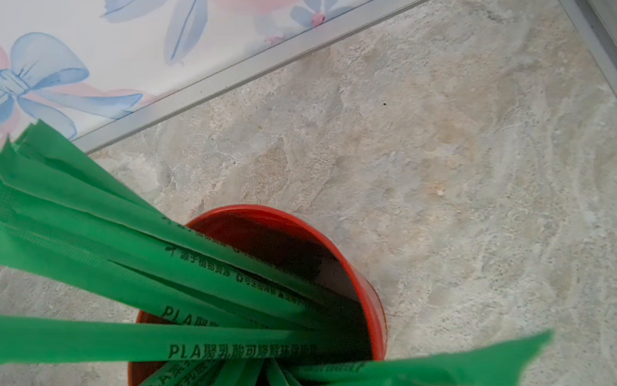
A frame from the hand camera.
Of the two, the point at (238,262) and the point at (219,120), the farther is the point at (219,120).
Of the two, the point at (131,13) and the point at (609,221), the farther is the point at (131,13).
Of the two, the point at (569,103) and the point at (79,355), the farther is the point at (569,103).
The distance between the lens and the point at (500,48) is 30.8 cm.
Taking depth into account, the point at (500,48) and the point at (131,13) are 30.5 cm apart.
